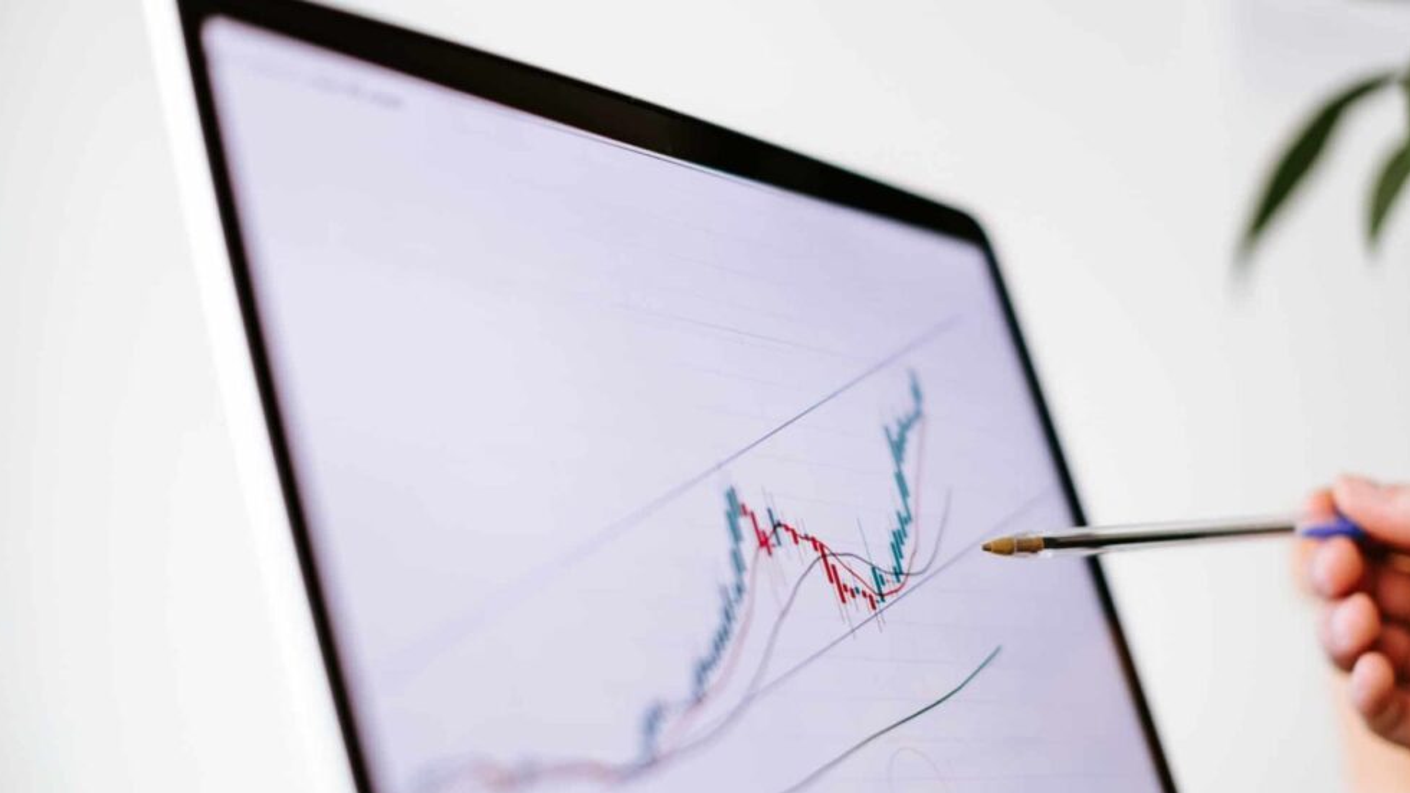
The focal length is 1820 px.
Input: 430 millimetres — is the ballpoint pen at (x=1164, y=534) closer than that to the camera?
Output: No.
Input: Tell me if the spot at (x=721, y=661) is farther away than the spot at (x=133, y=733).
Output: No.
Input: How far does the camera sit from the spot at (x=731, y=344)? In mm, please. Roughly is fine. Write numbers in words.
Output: Five hundred twenty-five millimetres.
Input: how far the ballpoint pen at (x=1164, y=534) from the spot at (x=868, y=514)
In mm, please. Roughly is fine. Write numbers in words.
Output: One hundred thirteen millimetres.
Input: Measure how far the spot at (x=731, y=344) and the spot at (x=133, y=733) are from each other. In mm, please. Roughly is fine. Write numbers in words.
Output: Two hundred seventy-three millimetres.
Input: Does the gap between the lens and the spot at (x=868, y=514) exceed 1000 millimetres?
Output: No.
